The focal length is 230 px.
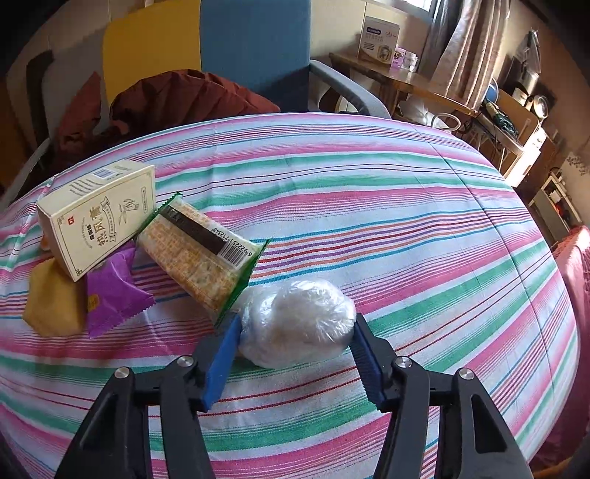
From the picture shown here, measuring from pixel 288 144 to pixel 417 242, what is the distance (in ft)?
0.566

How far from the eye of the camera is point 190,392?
0.061 meters

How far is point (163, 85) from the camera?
0.295m

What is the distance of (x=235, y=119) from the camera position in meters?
0.269

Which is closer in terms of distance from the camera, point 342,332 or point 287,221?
point 342,332

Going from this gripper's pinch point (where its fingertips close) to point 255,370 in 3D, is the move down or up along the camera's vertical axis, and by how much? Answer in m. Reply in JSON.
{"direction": "down", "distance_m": 0.028}

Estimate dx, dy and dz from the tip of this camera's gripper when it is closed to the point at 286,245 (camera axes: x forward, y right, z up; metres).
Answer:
(0.036, -0.006, 0.045)

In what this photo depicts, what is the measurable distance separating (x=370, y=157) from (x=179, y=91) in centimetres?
38.1

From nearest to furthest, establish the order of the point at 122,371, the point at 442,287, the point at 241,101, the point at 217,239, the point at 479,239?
the point at 122,371 < the point at 217,239 < the point at 442,287 < the point at 479,239 < the point at 241,101

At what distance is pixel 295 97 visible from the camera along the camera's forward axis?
67.6 cm

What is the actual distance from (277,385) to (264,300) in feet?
0.168

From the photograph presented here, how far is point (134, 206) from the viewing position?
0.453 feet

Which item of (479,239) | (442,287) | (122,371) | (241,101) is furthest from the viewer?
(241,101)

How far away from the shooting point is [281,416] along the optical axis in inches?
4.08

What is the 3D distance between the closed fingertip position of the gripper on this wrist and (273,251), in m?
0.055

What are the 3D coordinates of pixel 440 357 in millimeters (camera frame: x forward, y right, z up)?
(124, 104, -71)

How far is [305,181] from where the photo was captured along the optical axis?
0.203 metres

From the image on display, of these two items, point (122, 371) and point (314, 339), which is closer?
point (122, 371)

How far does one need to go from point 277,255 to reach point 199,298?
0.211ft

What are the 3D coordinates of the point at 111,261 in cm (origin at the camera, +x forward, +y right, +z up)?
(11.2, -11.8, -0.3)

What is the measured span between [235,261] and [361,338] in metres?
0.078

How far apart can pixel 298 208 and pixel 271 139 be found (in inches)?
4.61

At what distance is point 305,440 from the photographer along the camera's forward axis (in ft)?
0.315

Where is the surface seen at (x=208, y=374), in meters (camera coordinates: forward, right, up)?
(0.070, -0.030, -0.042)

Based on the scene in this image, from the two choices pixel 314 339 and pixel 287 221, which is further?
pixel 287 221

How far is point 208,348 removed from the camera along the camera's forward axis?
0.084 m

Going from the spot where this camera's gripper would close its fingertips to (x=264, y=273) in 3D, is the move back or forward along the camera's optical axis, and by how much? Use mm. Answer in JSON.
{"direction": "forward", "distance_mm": 23}
